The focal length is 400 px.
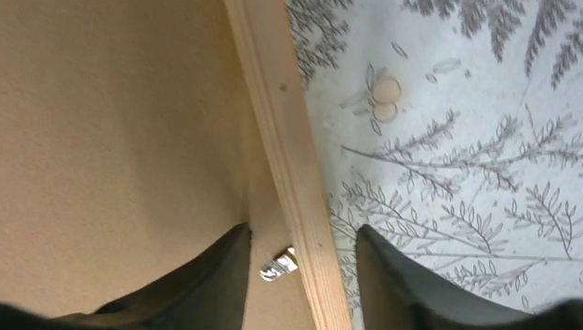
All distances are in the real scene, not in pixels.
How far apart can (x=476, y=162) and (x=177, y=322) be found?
0.13 metres

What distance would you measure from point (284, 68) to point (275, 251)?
0.244 feet

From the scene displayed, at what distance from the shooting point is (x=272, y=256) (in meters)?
0.16

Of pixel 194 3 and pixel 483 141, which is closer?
pixel 194 3

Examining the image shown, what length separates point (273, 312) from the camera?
0.18 metres

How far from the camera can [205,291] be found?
0.282 feet

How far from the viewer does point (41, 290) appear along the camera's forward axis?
0.525 ft

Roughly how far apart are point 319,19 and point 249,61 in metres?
0.03

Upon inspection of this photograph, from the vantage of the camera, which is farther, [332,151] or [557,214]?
[557,214]

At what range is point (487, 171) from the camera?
0.518ft

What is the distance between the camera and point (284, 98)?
0.414ft

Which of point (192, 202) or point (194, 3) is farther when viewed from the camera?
point (192, 202)

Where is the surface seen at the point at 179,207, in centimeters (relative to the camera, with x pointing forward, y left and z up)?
(14.8, 4.1, -1.6)

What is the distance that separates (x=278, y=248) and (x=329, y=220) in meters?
0.03

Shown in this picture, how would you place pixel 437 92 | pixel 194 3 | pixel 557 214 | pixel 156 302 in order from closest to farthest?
pixel 156 302, pixel 194 3, pixel 437 92, pixel 557 214

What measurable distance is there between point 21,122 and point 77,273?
0.06m

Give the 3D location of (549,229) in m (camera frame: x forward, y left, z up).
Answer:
(0.174, -0.115, -0.029)

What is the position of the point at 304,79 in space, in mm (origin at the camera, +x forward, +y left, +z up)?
(136, -4, 29)

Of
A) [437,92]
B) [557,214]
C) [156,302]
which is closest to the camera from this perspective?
[156,302]

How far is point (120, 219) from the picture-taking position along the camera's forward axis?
14.9 cm

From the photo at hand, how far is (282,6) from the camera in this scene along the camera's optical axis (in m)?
0.12

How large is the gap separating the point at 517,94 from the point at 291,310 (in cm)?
12.6

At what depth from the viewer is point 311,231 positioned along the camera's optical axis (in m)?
0.15
